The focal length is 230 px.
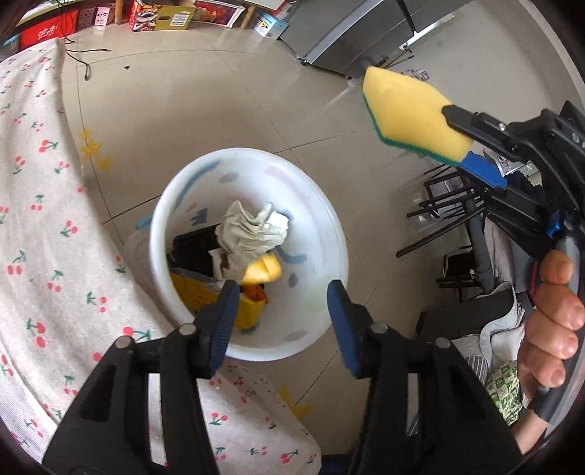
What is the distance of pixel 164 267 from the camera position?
131 millimetres

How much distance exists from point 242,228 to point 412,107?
0.219 meters

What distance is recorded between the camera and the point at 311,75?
1134mm

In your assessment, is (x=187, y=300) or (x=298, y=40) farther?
(x=298, y=40)

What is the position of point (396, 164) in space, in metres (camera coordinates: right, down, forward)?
(0.808, -0.461, 1.406)

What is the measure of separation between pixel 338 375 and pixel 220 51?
50.94 inches

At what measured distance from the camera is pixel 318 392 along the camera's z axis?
1.582ft

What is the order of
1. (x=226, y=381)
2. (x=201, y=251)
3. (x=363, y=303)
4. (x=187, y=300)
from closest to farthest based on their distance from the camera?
1. (x=226, y=381)
2. (x=187, y=300)
3. (x=201, y=251)
4. (x=363, y=303)

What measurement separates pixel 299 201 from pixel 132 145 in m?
0.441

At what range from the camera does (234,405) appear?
4.47 inches

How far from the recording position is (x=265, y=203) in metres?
0.274

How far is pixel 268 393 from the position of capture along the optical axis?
229 millimetres

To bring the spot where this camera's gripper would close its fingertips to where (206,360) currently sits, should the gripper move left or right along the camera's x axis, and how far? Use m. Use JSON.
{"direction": "left", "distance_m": 0.026}

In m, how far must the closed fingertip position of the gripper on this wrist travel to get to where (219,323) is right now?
0.055

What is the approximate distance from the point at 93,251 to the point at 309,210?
0.693 ft

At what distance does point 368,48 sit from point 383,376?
1.855 meters

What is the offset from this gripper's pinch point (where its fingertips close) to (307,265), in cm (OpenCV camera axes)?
(2.9, 0.8, 13.6)

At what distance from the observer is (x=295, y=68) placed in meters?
1.051

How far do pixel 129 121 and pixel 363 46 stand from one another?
5.042ft

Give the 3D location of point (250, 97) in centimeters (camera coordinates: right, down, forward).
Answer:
(-11.9, -48.7, 71.8)

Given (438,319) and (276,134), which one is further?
(438,319)

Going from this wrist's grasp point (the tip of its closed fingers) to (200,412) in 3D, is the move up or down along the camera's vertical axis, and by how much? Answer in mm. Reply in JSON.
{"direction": "down", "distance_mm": 16}

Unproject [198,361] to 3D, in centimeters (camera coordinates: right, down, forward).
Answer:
(-2.9, 4.5, 6.4)

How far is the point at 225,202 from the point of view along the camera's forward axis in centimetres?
28.0

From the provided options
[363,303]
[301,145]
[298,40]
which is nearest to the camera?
[363,303]

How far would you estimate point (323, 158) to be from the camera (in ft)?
2.752

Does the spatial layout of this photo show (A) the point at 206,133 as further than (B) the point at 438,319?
No
